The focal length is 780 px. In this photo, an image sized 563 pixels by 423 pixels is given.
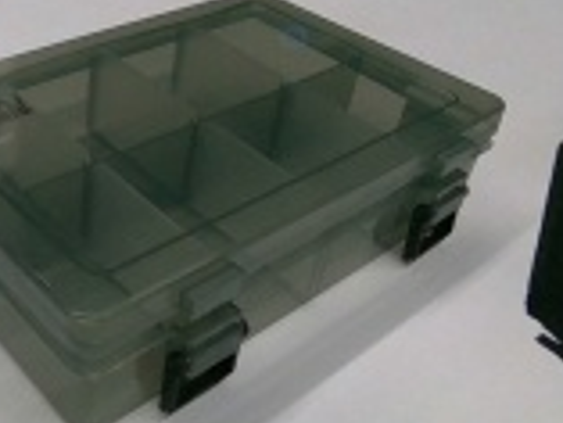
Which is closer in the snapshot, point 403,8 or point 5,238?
point 5,238

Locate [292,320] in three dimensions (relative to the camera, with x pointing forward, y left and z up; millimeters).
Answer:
(271, -3, -37)

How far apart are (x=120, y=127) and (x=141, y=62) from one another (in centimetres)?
3.8

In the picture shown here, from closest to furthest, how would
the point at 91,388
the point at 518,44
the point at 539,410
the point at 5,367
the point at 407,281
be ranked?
the point at 91,388 < the point at 5,367 < the point at 539,410 < the point at 407,281 < the point at 518,44

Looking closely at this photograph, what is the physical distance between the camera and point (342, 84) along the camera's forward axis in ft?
1.12

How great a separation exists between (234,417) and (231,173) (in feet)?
0.28

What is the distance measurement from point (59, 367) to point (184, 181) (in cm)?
10.2

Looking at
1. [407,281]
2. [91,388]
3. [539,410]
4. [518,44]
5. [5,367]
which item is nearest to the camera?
[91,388]

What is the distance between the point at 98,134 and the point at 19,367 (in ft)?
0.41

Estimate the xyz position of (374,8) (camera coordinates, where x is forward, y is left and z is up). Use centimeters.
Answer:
(49.6, -5.6, 12.6)

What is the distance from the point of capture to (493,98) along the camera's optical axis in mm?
312

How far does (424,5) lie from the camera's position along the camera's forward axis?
512 mm

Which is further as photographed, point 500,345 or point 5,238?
point 500,345

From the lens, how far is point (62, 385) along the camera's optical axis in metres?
0.21

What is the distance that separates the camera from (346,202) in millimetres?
250

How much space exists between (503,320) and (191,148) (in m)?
0.12

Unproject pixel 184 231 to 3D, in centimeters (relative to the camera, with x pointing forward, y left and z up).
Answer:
(22.0, 2.8, -0.6)

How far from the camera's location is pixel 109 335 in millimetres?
194

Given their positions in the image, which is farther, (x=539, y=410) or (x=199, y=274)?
(x=539, y=410)

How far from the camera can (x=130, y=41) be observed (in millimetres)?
326

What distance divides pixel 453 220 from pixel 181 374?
5.56 inches

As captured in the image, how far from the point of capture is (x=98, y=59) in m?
0.31

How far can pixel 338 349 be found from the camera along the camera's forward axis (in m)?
0.27
